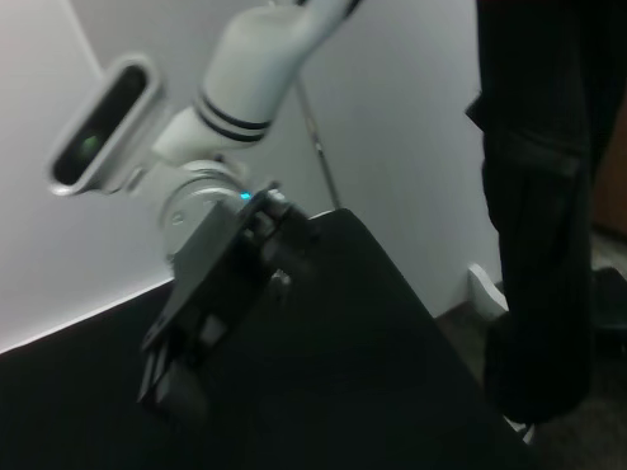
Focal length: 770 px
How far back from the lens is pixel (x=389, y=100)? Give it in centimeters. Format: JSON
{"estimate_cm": 145.2}
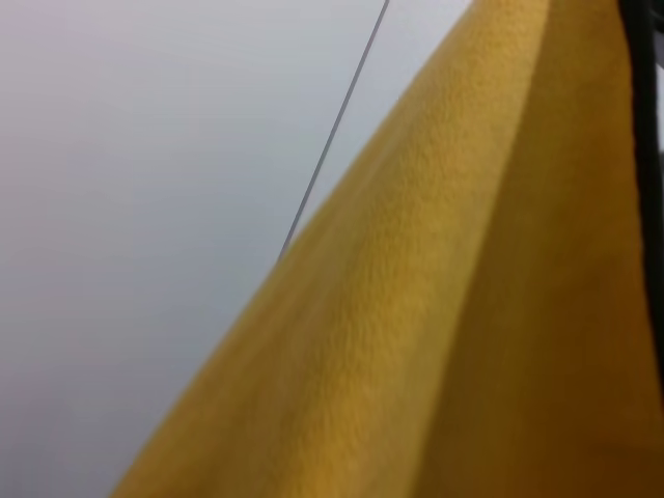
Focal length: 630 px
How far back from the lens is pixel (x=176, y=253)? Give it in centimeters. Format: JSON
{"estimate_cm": 49.0}
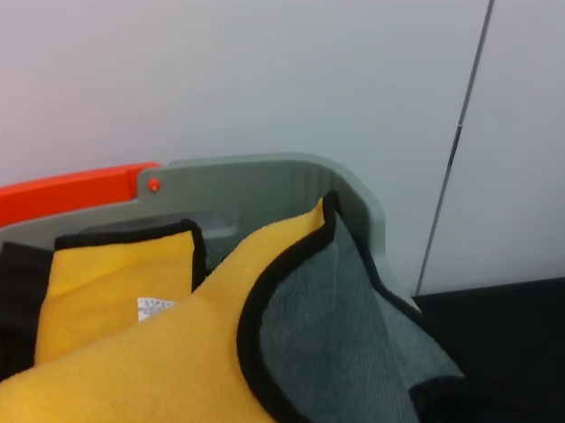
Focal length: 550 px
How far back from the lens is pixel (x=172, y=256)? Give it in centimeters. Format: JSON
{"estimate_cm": 36.8}
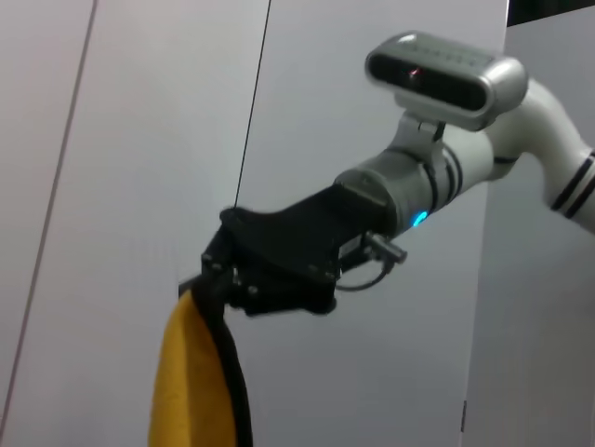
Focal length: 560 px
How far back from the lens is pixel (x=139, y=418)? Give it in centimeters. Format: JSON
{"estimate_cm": 72.7}
